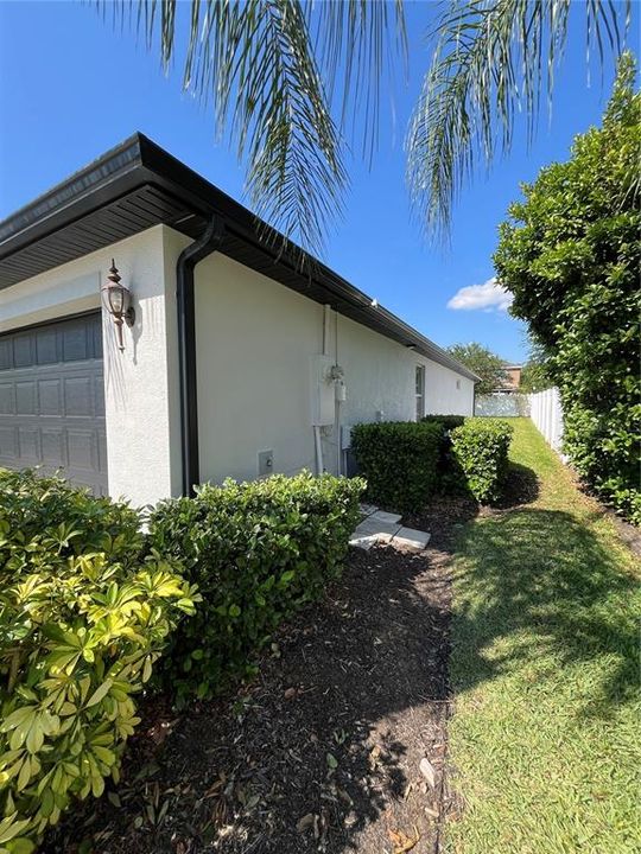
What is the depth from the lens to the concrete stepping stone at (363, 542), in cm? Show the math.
Edge pixels: (349, 540), (382, 542)
True size across the line of sight ≈ 40.5 cm
Apparent size = √((382 - 349)² + (542 - 540)²) = 33 px
Focal length ≈ 360 px
Distance = focal length · true size / apparent size = 360 · 40.5 / 33 = 441.8 cm
